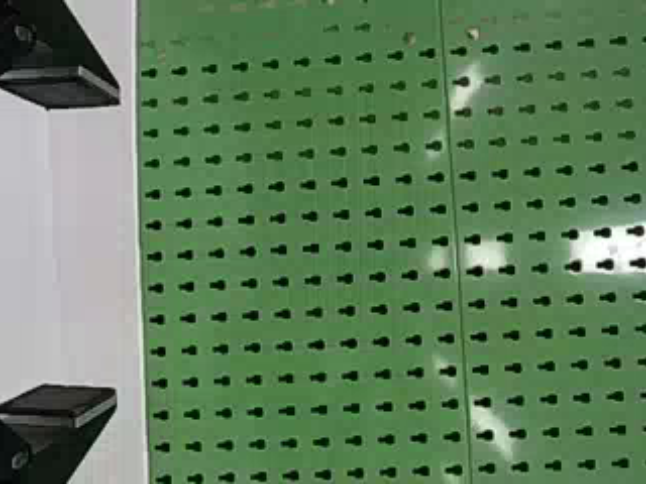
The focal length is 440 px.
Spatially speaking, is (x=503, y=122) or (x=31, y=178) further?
(x=503, y=122)

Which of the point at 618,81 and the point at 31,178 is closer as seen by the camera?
the point at 31,178

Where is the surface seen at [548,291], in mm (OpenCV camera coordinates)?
(345, 76, 667)

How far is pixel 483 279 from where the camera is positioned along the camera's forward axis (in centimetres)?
67.1

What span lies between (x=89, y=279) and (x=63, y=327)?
0.258 ft

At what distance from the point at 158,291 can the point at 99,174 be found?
20.2 centimetres

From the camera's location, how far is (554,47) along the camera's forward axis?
0.70 meters

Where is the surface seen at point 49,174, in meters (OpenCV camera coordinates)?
(-0.404, -0.100, 0.636)

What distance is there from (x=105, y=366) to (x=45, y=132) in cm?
36.2

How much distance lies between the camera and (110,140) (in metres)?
0.68

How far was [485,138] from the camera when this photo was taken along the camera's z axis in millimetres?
683

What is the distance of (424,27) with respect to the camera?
697 mm

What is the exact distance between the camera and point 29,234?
0.62 m

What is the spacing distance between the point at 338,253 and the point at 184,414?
349mm

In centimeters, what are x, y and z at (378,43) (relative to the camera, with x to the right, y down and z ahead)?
(8.9, -31.8, 69.8)

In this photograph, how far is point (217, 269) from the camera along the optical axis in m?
0.68

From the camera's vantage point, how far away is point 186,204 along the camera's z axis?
2.266ft

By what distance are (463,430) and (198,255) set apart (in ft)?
1.61

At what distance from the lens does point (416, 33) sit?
27.44 inches

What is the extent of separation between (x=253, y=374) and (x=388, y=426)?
22.3 cm
